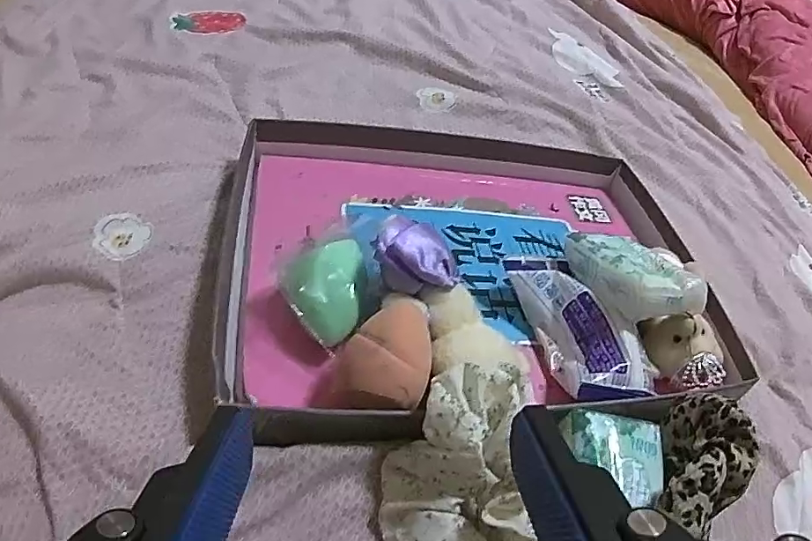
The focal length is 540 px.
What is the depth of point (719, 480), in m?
0.19
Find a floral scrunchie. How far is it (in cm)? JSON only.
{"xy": [462, 515], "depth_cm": 20.3}
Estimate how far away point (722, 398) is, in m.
0.21
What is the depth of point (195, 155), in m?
0.35
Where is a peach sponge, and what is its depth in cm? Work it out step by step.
Position in the image: (387, 354)
Opposite edges: (381, 309), (381, 409)
Size in the image = 409 - 309 = 100 px
Physical size ~ 4.2 cm
Distance = focal length * physical size / size in the image = 540 * 4.2 / 100 = 22.7 cm
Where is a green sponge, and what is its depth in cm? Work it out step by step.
Position in the image: (328, 285)
Opposite edges: (295, 314), (365, 264)
Size in the image = sqrt((365 - 295)**2 + (314 - 264)**2) = 86 px
Physical size ~ 4.1 cm
Distance = focal length * physical size / size in the image = 540 * 4.1 / 86 = 25.7 cm
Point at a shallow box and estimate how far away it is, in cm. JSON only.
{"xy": [251, 154], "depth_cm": 34.8}
